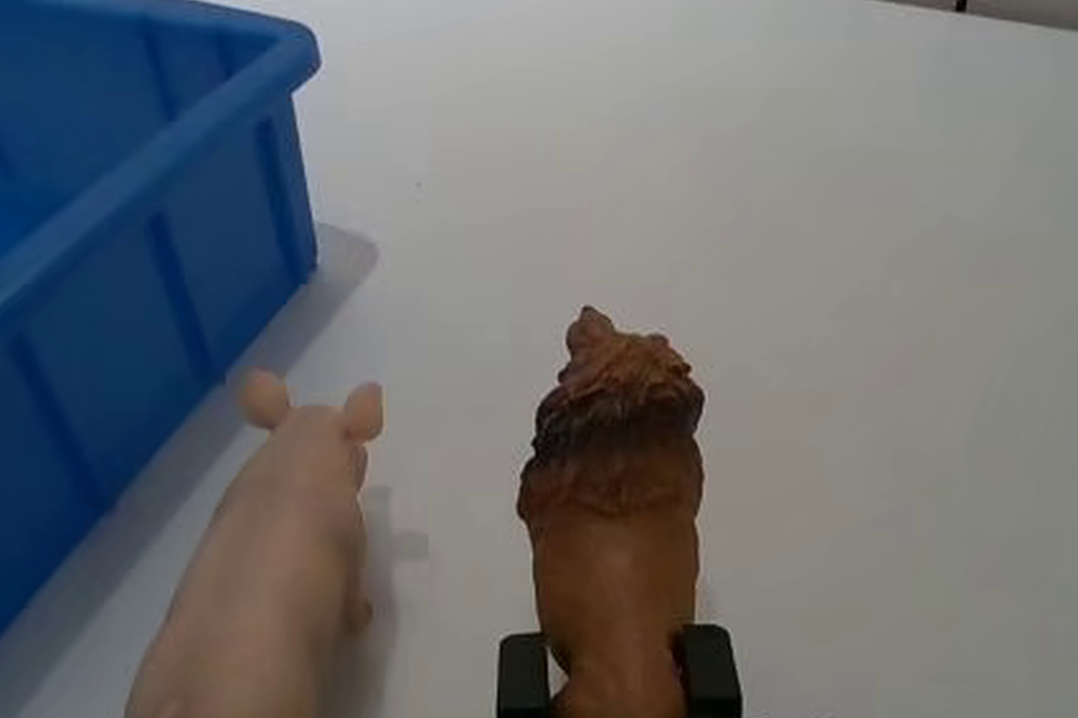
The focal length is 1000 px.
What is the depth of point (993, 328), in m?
0.303
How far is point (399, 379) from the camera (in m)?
0.280
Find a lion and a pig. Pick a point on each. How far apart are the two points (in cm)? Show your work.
Lion: at (612, 531), depth ≈ 16.5 cm
Pig: at (259, 584), depth ≈ 16.9 cm
Offset in the image plane ≈ 6.0 cm
Depth offset = 16.9 - 16.5 = 0.4 cm
Distance = √(offset in the image plane² + depth offset²) = √(6.0² + 0.4²) = 6.0 cm
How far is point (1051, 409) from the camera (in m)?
0.279
